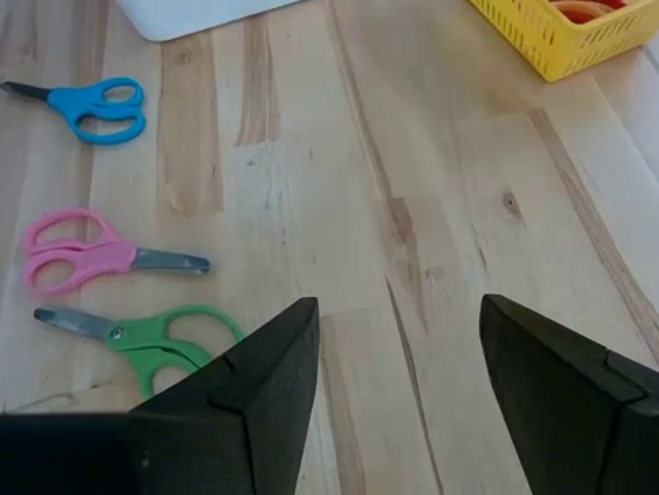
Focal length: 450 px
Please estimate the fingertips' distance from the blue scissors @ (77, 102).
=> 32.5 cm.
How far in front of the end effector tip, along its axis, is the yellow basket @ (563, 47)?
=> 21.0 cm.
What's the z-distance of the green scissors @ (136, 337) from the camera?
=> 23.8 cm.
Q: lateral offset of the yellow basket from the end effector's fingertips.
=> Right 11.3 cm.
hmm, the green scissors @ (136, 337)... left of my hand or right?
=> Left.
